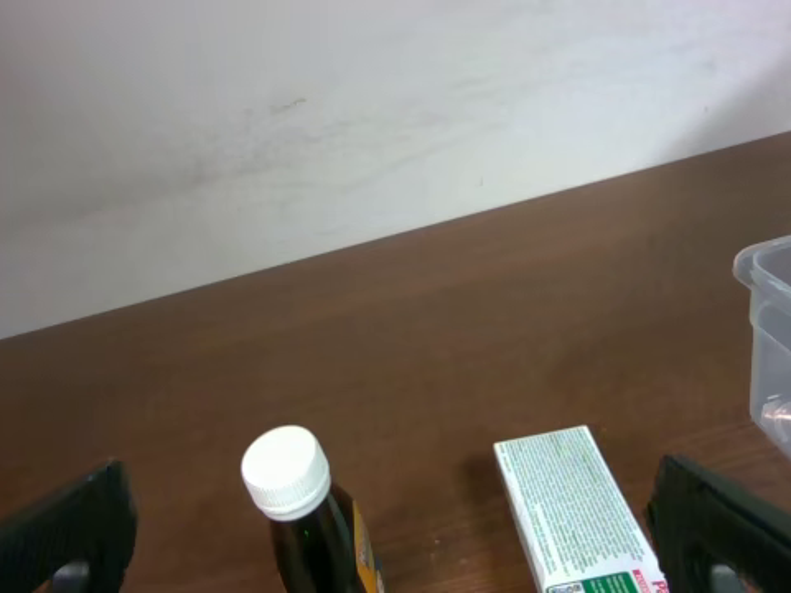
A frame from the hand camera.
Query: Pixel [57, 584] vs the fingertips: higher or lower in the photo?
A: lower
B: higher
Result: A
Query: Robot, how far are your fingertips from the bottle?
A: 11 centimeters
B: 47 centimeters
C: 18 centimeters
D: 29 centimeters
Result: A
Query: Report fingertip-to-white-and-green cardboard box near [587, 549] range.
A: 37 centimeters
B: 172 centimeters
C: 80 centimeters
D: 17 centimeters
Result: D
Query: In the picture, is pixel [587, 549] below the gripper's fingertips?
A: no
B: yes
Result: B
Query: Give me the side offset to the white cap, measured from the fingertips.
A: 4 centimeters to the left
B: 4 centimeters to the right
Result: A
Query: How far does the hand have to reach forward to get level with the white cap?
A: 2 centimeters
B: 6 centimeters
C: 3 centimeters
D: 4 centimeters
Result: B
